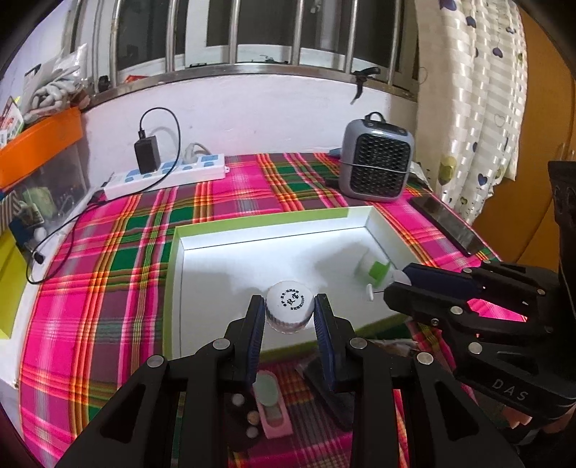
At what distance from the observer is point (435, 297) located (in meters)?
0.10

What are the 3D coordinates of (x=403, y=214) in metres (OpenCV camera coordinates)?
(0.191, -0.049, 0.331)

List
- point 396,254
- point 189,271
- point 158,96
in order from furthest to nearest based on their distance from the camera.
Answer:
point 158,96
point 396,254
point 189,271

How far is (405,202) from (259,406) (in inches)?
15.30

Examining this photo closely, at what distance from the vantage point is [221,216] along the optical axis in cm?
28.9

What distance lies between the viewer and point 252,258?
9.21 inches

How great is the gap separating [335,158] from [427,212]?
0.870ft

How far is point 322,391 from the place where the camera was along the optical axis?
4.86 inches

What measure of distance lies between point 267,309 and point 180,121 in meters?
0.46

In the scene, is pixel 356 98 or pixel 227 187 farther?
pixel 356 98

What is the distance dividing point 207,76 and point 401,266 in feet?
1.59

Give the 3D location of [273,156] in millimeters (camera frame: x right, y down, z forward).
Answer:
(-34, -198, 471)

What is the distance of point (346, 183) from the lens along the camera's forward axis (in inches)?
12.92

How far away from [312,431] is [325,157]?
515 millimetres

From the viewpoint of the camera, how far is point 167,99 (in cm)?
33.8

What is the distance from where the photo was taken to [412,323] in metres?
0.18

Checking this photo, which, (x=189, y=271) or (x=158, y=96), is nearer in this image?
(x=189, y=271)

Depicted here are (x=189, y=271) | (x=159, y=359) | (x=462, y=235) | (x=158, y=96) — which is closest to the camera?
(x=159, y=359)

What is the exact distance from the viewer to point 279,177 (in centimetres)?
39.4

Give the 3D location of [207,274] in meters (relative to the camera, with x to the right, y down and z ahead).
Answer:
(-0.081, 0.031, 0.212)

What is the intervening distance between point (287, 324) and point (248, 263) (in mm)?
131

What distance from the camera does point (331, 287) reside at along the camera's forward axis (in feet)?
0.69

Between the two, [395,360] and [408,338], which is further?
[408,338]
